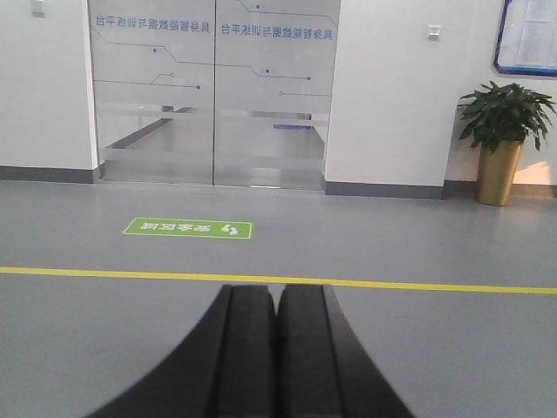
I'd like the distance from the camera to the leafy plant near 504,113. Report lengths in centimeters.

311

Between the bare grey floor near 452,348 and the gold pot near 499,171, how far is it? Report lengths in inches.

85

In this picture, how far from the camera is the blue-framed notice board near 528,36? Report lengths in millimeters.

3339

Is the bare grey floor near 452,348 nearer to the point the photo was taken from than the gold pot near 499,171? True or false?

True

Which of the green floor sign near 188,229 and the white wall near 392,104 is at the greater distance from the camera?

white wall

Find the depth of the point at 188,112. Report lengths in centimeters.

331

